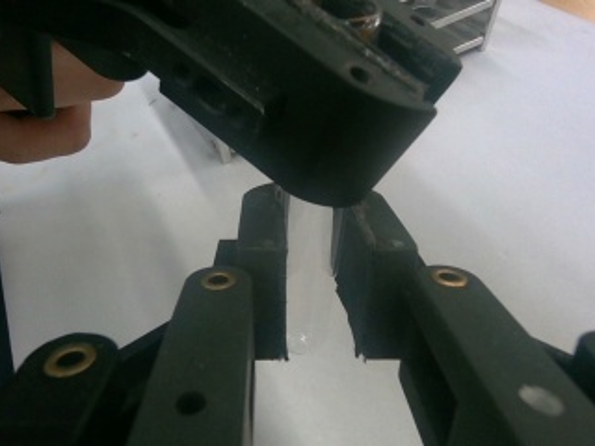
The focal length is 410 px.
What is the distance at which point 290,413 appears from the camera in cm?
17.5

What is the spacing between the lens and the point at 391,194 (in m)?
0.250

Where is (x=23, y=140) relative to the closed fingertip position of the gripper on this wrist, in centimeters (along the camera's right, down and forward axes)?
(-9.1, -3.3, 1.1)

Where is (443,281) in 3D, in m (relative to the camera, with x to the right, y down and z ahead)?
(0.026, 0.011, 0.074)

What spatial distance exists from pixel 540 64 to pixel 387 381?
0.943 ft

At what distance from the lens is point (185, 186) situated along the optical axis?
26.2cm

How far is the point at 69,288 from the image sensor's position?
0.218 meters

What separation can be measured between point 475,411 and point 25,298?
0.239 m

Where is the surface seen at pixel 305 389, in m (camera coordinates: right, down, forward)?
(0.004, 0.075, 0.181)

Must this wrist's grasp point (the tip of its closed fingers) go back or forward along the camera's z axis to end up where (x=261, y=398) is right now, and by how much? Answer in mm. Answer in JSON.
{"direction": "forward", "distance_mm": 67}

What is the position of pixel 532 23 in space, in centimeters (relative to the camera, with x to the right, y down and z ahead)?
(20.8, -17.8, 36.6)

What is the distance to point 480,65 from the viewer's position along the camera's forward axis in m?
0.328

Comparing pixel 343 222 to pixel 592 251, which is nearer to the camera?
pixel 343 222

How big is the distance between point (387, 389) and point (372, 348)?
0.109 metres

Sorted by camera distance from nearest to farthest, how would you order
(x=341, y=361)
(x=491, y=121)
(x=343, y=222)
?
(x=343, y=222)
(x=341, y=361)
(x=491, y=121)

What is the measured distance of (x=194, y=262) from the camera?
225 mm

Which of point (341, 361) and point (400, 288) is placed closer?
point (400, 288)

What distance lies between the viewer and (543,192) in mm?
245

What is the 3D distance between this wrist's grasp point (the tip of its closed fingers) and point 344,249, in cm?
2.1

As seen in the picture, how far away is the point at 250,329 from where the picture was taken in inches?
2.40

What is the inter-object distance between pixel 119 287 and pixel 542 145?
0.276 metres

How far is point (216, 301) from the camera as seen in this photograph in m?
0.067

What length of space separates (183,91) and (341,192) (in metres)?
0.031

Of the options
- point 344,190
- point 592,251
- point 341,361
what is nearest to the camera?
point 344,190

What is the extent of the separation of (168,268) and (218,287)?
164 mm

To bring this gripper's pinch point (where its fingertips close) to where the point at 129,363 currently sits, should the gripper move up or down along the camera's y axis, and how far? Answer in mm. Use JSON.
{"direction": "down", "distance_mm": 16}

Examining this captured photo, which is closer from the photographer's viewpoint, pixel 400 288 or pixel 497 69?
pixel 400 288
